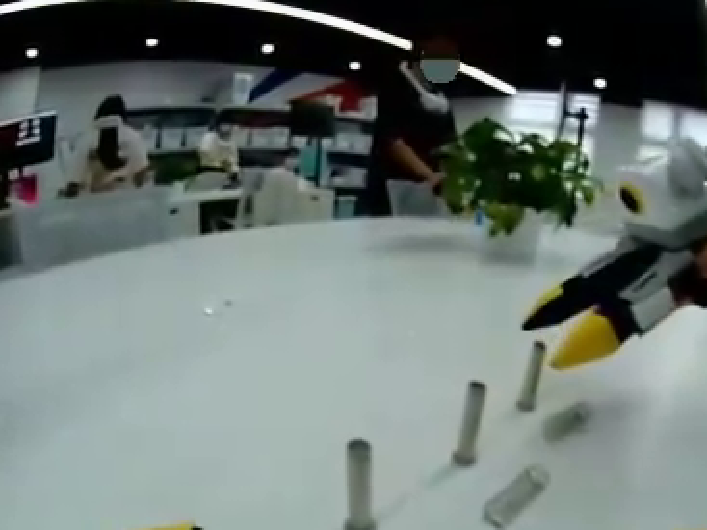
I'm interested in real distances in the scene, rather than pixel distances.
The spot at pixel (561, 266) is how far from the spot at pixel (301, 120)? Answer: 3341 millimetres
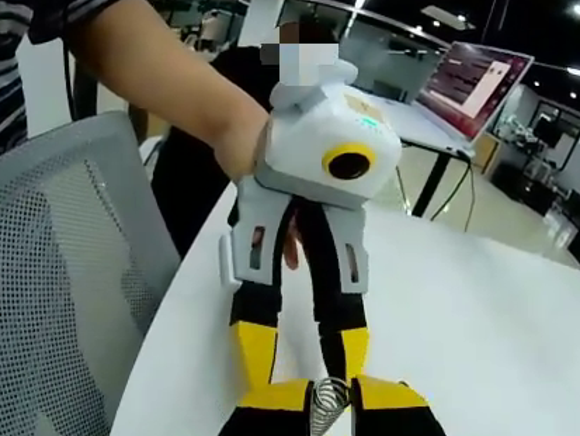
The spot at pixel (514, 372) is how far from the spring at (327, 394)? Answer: 311 millimetres
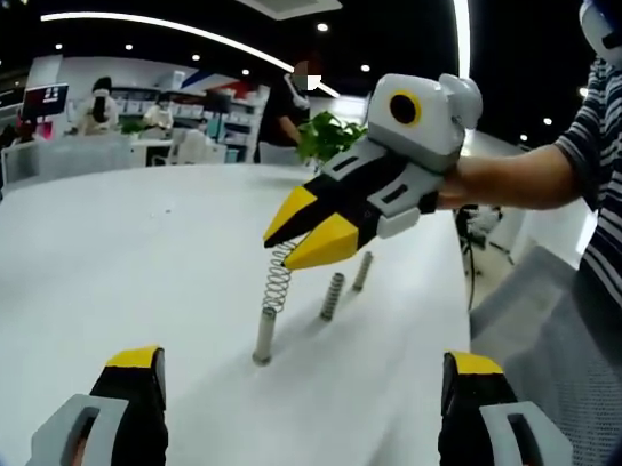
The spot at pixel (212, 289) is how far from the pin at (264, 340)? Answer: 121 millimetres
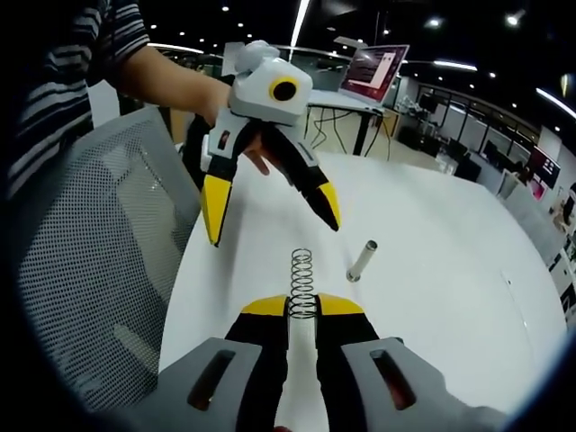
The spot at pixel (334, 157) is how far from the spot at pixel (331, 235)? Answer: 302 millimetres
